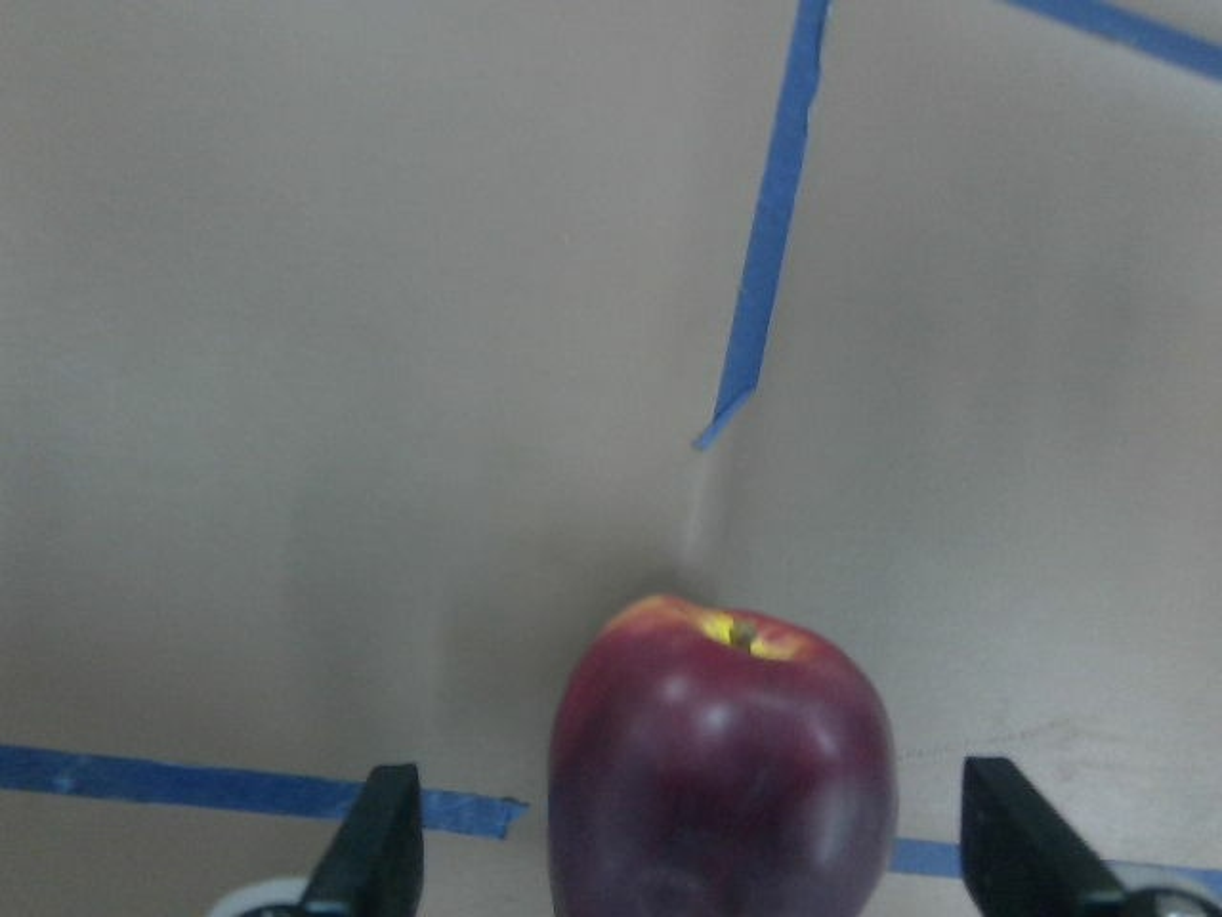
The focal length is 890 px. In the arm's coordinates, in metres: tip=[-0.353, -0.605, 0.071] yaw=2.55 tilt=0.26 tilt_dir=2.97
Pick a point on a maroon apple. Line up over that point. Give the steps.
Maroon apple: at (722, 763)
Spot straight below the gripper: (672, 765)
Offset right in the image ~ 0.009 m
Offset up in the image ~ 0.000 m
Image right, in the arm's axes = (cos(yaw), sin(yaw)) = (cos(2.55), sin(2.55)) = (-0.830, 0.558)
Image up, in the arm's axes = (-sin(yaw), cos(yaw)) = (-0.558, -0.830)
Move = offset right * image right + offset up * image up = 0.009 * (-0.830, 0.558) + 0.000 * (-0.558, -0.830) = (-0.007, 0.005) m
Goal = tip + move = (-0.353, -0.605) + (-0.007, 0.005) = (-0.360, -0.600) m
Distance to move = sqrt((-0.007)**2 + 0.005**2) = 0.009 m
Lined up before moving (within 0.02 m)? 0.009 < 0.02, so yes
